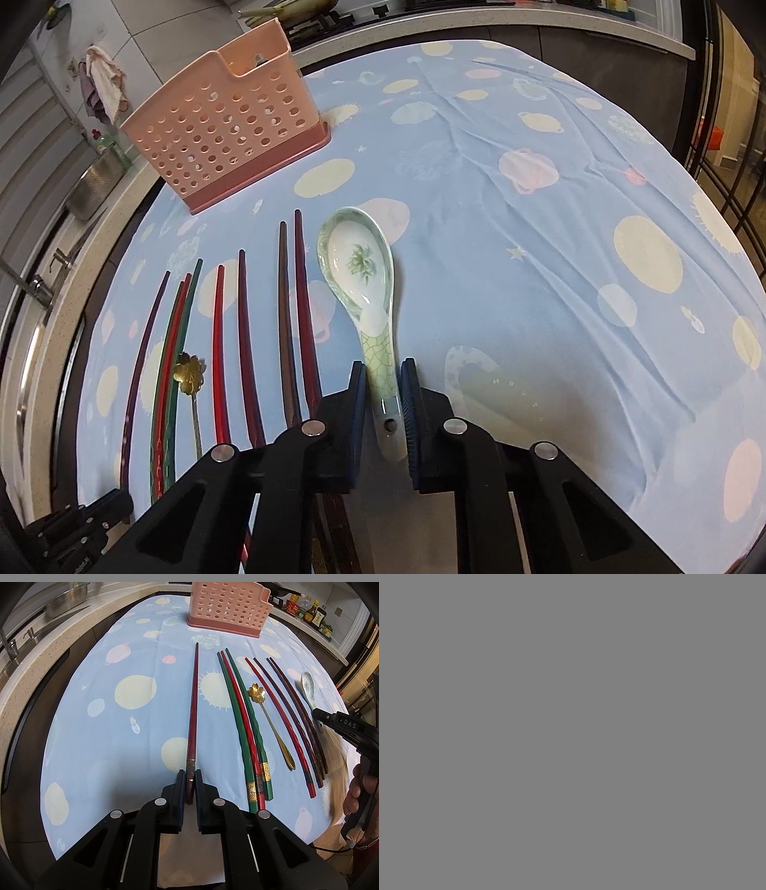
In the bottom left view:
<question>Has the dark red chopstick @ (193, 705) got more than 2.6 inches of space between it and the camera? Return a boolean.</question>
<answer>True</answer>
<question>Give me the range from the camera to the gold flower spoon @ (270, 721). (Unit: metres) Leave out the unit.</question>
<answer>0.16</answer>
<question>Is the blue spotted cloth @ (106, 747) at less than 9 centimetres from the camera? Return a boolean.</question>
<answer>False</answer>
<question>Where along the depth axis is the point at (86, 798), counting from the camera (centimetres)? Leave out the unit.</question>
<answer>10</answer>
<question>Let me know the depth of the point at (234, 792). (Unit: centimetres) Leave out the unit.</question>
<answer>12</answer>
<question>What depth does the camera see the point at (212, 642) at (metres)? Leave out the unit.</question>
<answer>0.22</answer>
